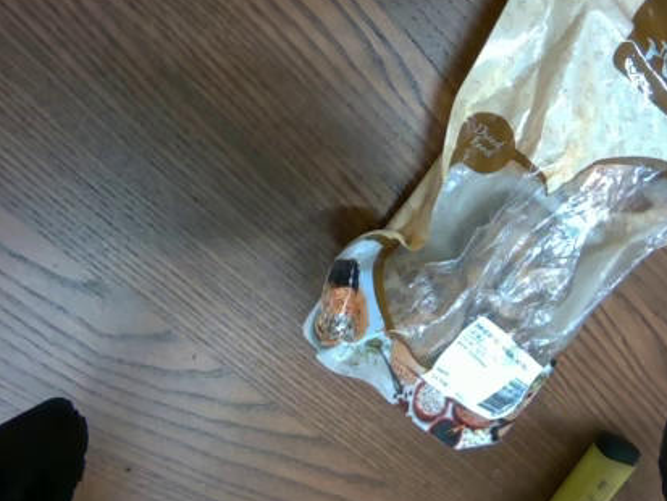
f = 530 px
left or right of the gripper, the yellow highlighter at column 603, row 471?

right

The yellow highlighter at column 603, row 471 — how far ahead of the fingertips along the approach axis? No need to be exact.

approximately 13 centimetres

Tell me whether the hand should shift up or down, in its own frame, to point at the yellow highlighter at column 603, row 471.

down

